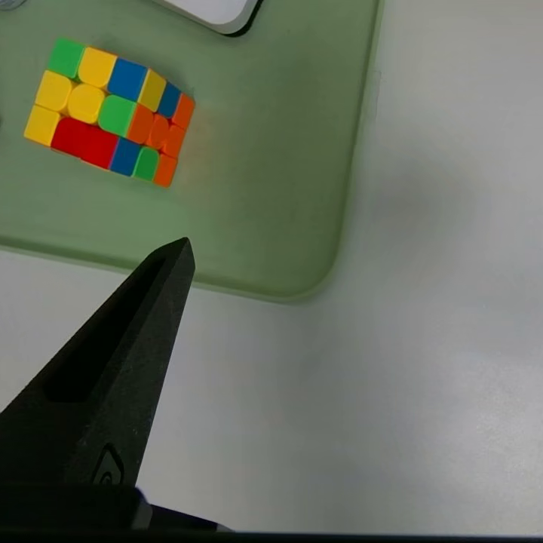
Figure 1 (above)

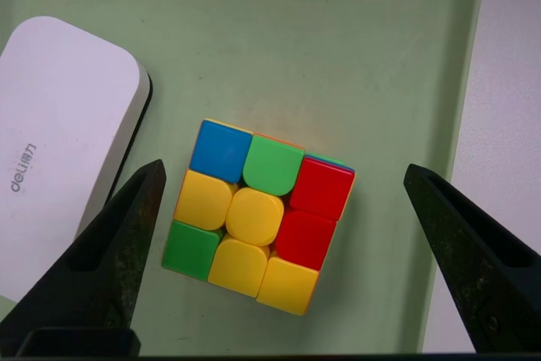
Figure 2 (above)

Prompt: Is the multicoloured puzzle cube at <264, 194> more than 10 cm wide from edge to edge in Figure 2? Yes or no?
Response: no

